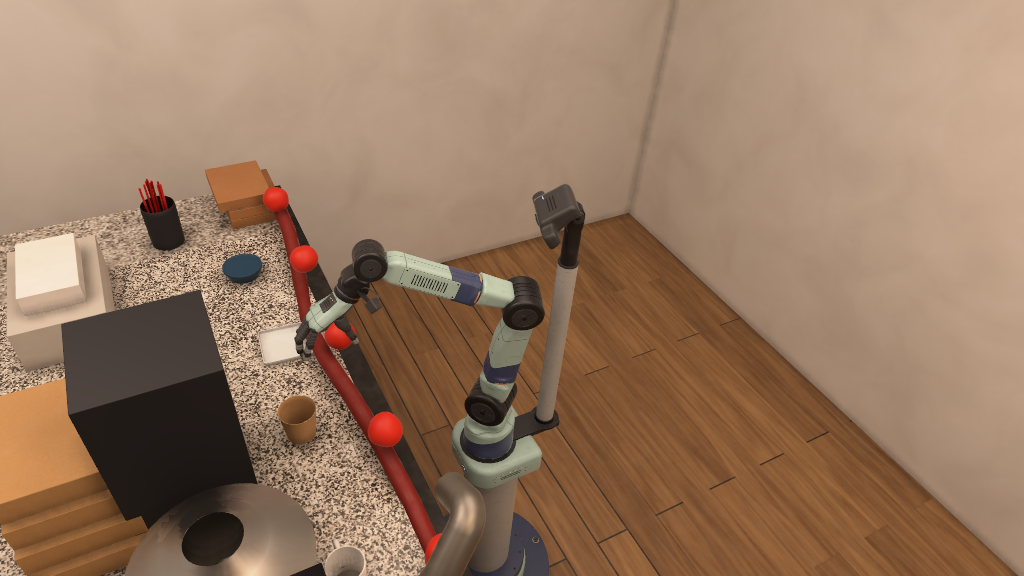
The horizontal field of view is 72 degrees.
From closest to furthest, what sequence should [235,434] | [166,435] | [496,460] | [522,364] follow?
[166,435]
[235,434]
[496,460]
[522,364]

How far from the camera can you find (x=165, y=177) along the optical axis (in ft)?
9.425

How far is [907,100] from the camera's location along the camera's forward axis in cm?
260.2

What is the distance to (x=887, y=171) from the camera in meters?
2.749

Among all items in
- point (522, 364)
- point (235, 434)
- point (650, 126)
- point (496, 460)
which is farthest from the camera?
point (650, 126)

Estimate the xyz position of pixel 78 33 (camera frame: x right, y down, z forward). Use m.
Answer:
(-1.498, -0.880, 2.420)

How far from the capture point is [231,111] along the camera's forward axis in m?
2.835

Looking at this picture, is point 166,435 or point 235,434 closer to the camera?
point 166,435

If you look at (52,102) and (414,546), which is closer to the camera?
(414,546)

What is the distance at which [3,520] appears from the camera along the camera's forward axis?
4.242 ft

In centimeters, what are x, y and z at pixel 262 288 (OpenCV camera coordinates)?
(-74.9, 0.2, 210.1)

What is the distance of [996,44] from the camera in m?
2.285

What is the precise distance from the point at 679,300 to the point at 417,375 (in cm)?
149.2

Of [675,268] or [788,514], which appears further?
[675,268]

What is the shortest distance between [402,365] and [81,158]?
155.4 cm

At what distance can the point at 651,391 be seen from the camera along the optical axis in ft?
10.804

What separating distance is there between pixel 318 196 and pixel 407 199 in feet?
1.496

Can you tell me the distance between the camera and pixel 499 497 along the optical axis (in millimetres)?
2129

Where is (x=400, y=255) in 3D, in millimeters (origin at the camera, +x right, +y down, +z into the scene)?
(-244, -71, 1533)

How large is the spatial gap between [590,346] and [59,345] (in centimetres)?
230.2

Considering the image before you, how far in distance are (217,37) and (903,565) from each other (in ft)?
10.861

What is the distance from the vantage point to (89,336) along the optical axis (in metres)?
1.306

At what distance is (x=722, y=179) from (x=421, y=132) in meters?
1.539
